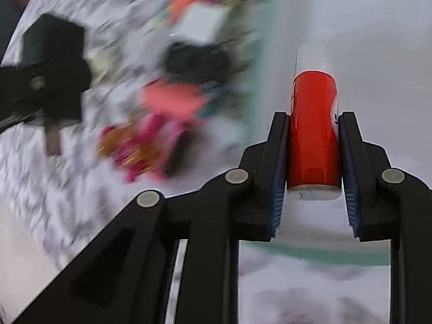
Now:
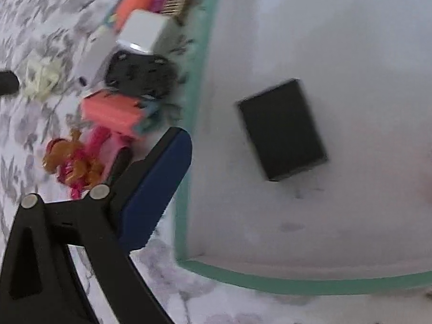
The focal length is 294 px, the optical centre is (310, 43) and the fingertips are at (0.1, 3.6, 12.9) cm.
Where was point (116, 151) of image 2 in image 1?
[175, 136]
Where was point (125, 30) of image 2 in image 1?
[182, 22]
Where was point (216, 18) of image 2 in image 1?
[275, 10]
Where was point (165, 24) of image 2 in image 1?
[222, 16]
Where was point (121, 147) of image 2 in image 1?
[180, 132]
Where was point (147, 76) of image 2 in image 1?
[205, 65]
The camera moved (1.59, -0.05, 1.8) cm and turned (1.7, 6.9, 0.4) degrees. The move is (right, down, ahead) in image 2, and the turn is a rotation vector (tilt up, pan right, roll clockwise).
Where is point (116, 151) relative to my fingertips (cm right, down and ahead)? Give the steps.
Same point in image 1: (175, 136)
Lens distortion: too large to triangulate
Depth by eye ≈ 18.2 cm
Right of the camera ≈ -15.2 cm
Down from the camera ≈ 8.4 cm
From the fingertips = (right, down, depth) - fingertips = (-15.2, 8.4, 18.2) - (0.1, 3.6, 12.9) = (-15.3, 4.8, 5.3) cm
Between the fingers? no
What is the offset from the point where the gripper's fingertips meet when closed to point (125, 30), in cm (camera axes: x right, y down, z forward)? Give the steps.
Same point in image 1: (182, 22)
Lens distortion: too large to triangulate
Depth by eye ≈ 22.7 cm
Right of the camera ≈ -16.6 cm
Down from the camera ≈ -1.2 cm
From the fingertips = (right, down, depth) - fingertips = (-16.6, -1.2, 22.7) - (0.1, 3.6, 12.9) = (-16.7, -4.8, 9.8) cm
Between the fingers? no
